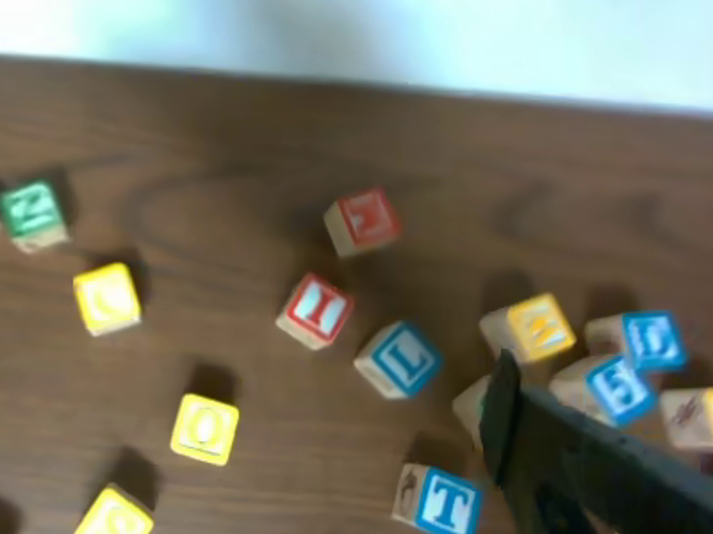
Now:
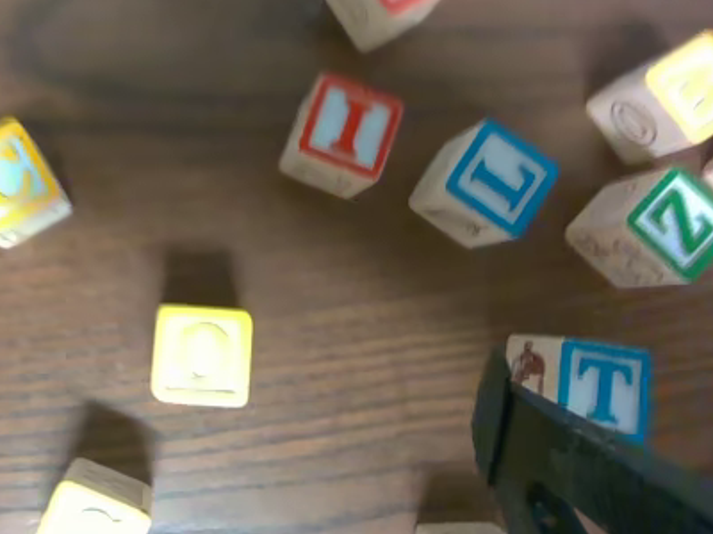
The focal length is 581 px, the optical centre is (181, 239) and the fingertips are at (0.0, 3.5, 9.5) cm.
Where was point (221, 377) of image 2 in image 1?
[213, 445]
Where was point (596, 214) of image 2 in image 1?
[471, 393]
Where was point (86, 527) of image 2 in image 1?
[114, 523]
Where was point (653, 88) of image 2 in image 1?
[511, 320]
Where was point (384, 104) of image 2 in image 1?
[342, 298]
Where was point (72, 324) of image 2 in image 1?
[126, 394]
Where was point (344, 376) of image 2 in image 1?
[291, 467]
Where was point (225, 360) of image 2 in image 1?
[218, 435]
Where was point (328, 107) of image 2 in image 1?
[308, 293]
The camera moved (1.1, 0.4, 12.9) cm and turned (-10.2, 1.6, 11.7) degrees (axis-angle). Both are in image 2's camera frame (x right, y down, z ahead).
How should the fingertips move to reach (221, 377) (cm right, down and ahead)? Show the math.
Same point in image 1: (213, 445)
Lens distortion: small
With the camera's turn undone = (213, 445) rotated by (10.2, -1.6, -11.7) degrees = (225, 326)
Parallax in y = 326 − 377 = -51 px
Pixels from centre = 326 − 239 = 87 px
Depth = (focal length × move down − pixels from centre × move ahead) ÷ parallax = (581 × 0.4 − 87 × 12.9) ÷ (-51) = (232.4 − 1122.3) ÷ (-51) = -889.9 ÷ (-51) = 17.4 cm
Right of the camera = (x − centre x) × depth ÷ focal length = (221 − 181) × 17.4 ÷ 581 = 1.2 cm
Down from the camera = (y − centre y) × depth ÷ focal length = (377 − 239) × 17.4 ÷ 581 = 4.1 cm
Offset = (right, down, depth) − fingertips = (1.2, 4.1, 17.4) − (0.0, 3.5, 9.5) = (1.2, 0.6, 7.9) cm
Between the fingers? no
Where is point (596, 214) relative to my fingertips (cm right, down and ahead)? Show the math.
Same point in image 1: (471, 393)
Lens distortion: small
With the camera's turn undone = (471, 393) rotated by (10.2, -1.6, -11.7) degrees = (459, 228)
Parallax in x = 459 − 596 = -137 px
Pixels from centre = 459 − 181 = 278 px
Depth = (focal length × move right − pixels from centre × move ahead) ÷ parallax = (581 × 1.1 − 278 × 12.9) ÷ (-137) = (639.1 − 3586.2) ÷ (-137) = -2947.1 ÷ (-137) = 21.5 cm
Right of the camera ≈ 15.6 cm
Down from the camera ≈ -0.9 cm
Offset = (right, down, depth) − fingertips = (15.6, -0.9, 21.5) − (0.0, 3.5, 9.5) = (15.6, -4.4, 12.0) cm
Between the fingers? no
